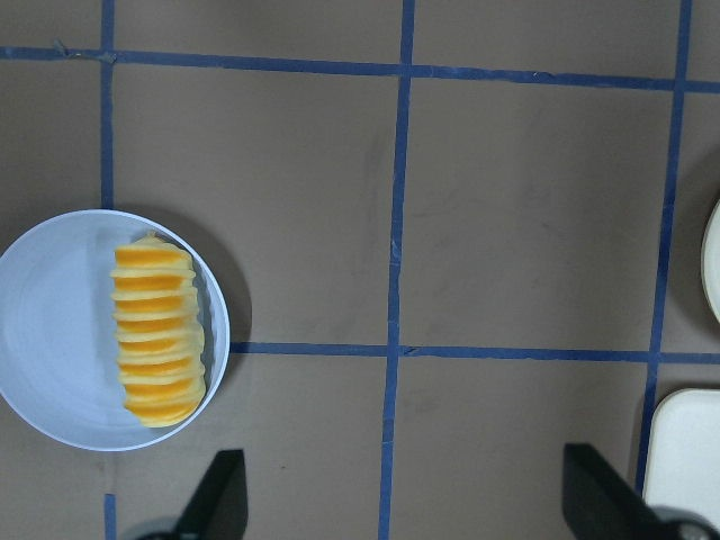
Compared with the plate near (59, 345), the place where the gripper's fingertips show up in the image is lower.
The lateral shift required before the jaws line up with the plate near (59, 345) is 277 millimetres to the left.
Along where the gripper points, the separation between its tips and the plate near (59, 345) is 290 millimetres.
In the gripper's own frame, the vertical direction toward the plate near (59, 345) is down.
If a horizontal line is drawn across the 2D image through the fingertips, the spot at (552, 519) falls below it.
